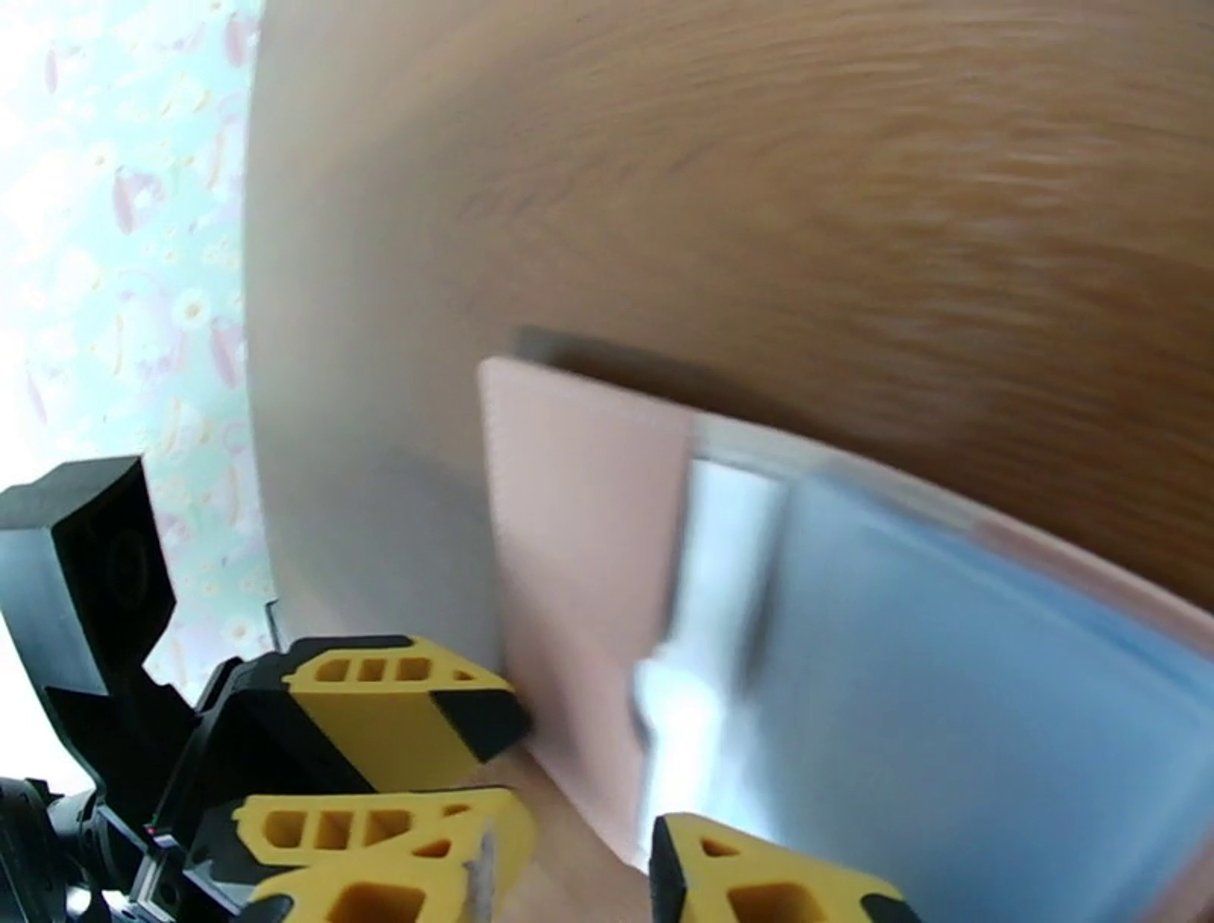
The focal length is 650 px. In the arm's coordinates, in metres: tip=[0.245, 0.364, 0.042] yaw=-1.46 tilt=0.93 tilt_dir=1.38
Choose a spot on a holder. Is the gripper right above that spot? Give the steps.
Holder: at (584, 530)
Going straight down, the gripper lands at: (729, 755)
Gap right in the picture ≈ -0.040 m
Gap up in the picture ≈ 0.034 m
Picture right, in the arm's axes = (cos(yaw), sin(yaw)) = (cos(-1.46), sin(-1.46)) = (0.111, -0.994)
Picture up, in the arm's axes = (-sin(yaw), cos(yaw)) = (0.994, 0.111)
Move = gap right · picture right + gap up · picture up = -0.040 · (0.111, -0.994) + 0.034 · (0.994, 0.111) = (0.029, 0.044) m
Goal = tip + move = (0.245, 0.364) + (0.029, 0.044) = (0.274, 0.408) m
Distance to move = √(0.029² + 0.044²) = 0.053 m
Lined up (within 0.02 m)? 0.053 ≥ 0.02, so no
